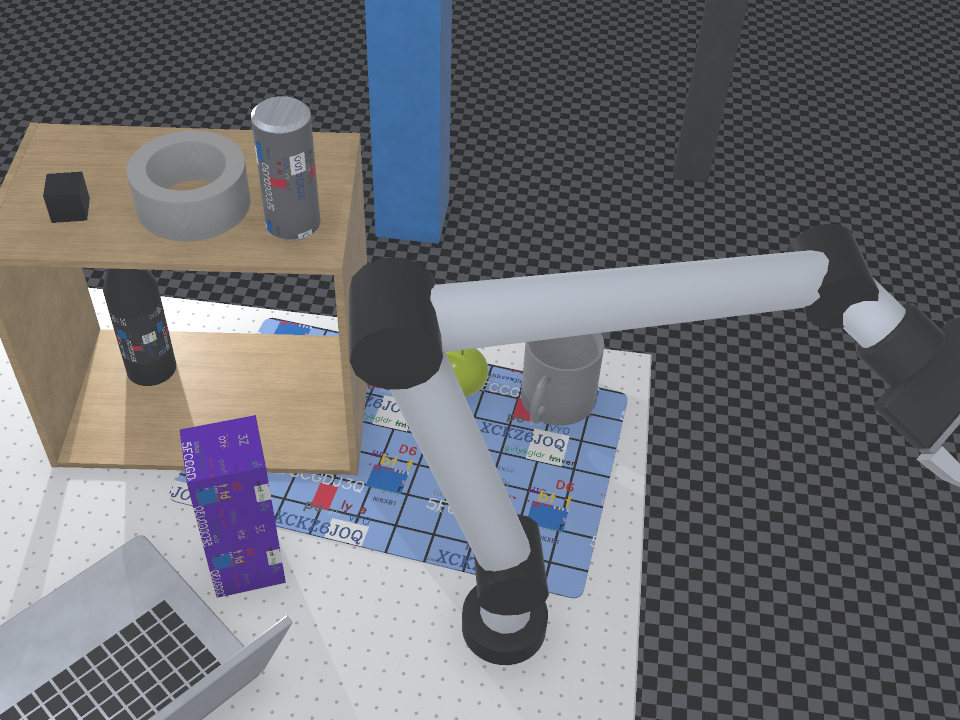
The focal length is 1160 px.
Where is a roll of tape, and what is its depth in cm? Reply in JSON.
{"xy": [184, 165], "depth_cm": 115.8}
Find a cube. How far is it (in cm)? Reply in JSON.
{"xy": [66, 197], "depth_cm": 110.3}
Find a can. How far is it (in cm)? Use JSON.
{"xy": [286, 167], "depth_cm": 104.7}
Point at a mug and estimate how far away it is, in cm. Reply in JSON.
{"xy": [561, 386], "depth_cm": 133.7}
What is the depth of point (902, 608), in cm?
212.9
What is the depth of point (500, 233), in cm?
280.0
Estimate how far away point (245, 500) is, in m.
1.111
